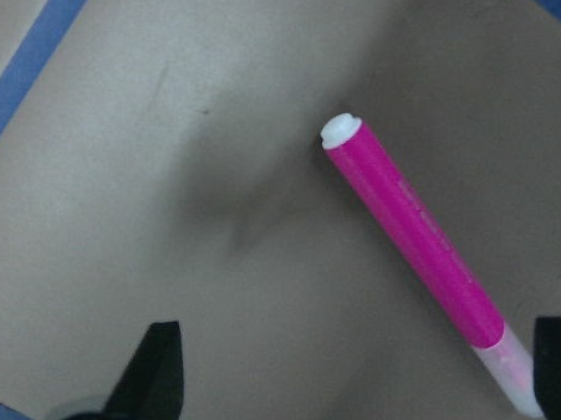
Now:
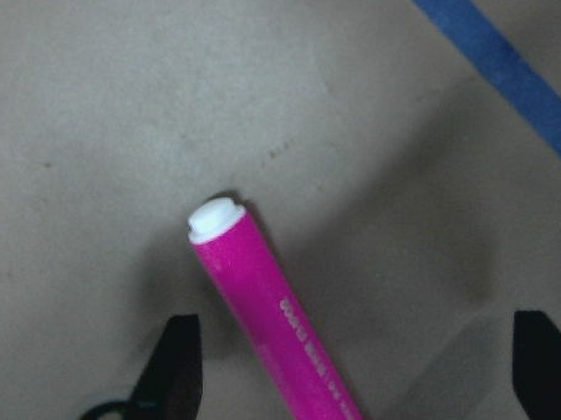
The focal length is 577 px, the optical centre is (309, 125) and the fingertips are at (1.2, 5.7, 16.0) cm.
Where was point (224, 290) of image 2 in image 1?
[353, 182]
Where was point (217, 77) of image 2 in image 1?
[325, 25]
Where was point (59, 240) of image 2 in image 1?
[220, 166]
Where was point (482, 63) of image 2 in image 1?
out of view
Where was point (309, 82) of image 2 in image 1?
[394, 17]
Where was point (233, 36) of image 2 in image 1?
out of view
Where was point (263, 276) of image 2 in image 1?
[382, 167]
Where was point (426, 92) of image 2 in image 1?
[480, 9]
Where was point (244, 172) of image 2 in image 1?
[354, 93]
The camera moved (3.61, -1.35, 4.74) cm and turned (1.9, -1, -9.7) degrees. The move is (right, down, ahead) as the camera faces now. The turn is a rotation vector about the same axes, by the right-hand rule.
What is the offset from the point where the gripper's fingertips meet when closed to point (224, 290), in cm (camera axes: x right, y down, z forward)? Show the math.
In image 1: (353, 182)
Lens distortion: small
With the camera's turn undone = (353, 182) rotated by (-1.9, 1, 9.7) degrees = (351, 209)
Disparity in x = 351 - 224 = 127 px
Pixels from centre = 351 - 309 = 42 px
Depth = (focal length * move right - pixels from centre * move ahead) / disparity = (577 * 3.61 - 42 * 4.74) / 127 = (2082.97 - 199.08) / 127 = 1883.89 / 127 = 14.8 cm
Right of the camera = (x - centre x) * depth / focal length = (224 - 309) * 14.8 / 577 = -2.2 cm
Down from the camera = (y - centre y) * depth / focal length = (290 - 125) * 14.8 / 577 = 4.2 cm
From the fingertips = (right, down, depth) - fingertips = (-2.2, 4.2, 14.8) - (1.2, 5.7, 16.0) = (-3.4, -1.5, -1.2) cm
Is that point where the fingertips would close? maybe
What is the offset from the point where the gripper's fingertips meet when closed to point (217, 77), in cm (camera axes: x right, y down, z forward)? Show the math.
In image 1: (325, 25)
Lens distortion: small
With the camera's turn undone = (325, 25) rotated by (-1.9, 1, 9.7) degrees = (350, 49)
Disparity in x = 350 - 217 = 133 px
Pixels from centre = 350 - 309 = 41 px
Depth = (focal length * move right - pixels from centre * move ahead) / disparity = (577 * 3.61 - 41 * 4.74) / 133 = (2082.97 - 194.34) / 133 = 1888.63 / 133 = 14.2 cm
Right of the camera = (x - centre x) * depth / focal length = (217 - 309) * 14.2 / 577 = -2.3 cm
Down from the camera = (y - centre y) * depth / focal length = (77 - 125) * 14.2 / 577 = -1.2 cm
From the fingertips = (right, down, depth) - fingertips = (-2.3, -1.2, 14.2) - (1.2, 5.7, 16.0) = (-3.5, -6.9, -1.8) cm
Is that point where the fingertips would close? no
